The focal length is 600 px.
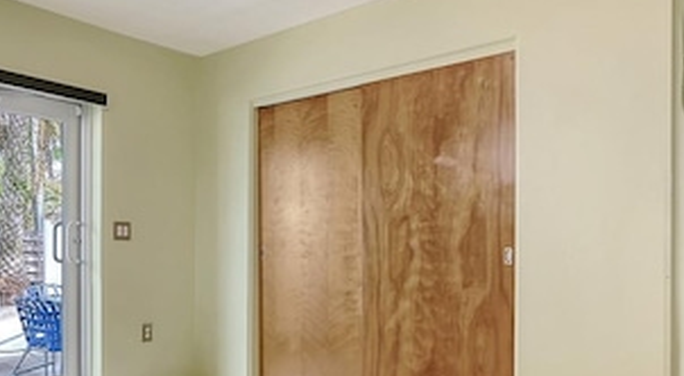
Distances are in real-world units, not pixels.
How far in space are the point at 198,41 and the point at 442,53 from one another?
178cm

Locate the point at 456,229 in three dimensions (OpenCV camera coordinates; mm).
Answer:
(591, 235, 3300)

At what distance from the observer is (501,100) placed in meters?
3.20

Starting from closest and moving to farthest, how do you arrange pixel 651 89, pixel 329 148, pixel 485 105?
pixel 651 89, pixel 485 105, pixel 329 148

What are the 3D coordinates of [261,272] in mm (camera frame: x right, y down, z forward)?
(-579, 605, 4161)

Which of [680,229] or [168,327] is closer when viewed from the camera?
[680,229]

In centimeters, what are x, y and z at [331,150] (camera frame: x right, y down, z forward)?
(-8, -22, 387)

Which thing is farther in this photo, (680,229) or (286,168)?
(286,168)

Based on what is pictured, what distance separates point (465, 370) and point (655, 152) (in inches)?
53.9

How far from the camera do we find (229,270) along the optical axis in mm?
4209

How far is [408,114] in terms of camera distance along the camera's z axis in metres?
3.52

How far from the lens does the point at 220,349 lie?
4.21 metres

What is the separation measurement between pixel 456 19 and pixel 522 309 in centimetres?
152

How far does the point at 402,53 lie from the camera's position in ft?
11.5

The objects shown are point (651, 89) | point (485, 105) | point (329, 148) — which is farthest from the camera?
point (329, 148)

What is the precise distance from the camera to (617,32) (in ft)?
9.30

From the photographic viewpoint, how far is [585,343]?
2.81 m

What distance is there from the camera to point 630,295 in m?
2.71

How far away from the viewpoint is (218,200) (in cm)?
432

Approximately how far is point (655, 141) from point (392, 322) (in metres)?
1.60

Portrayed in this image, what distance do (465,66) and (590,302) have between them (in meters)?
1.34

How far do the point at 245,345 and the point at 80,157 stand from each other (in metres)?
1.68
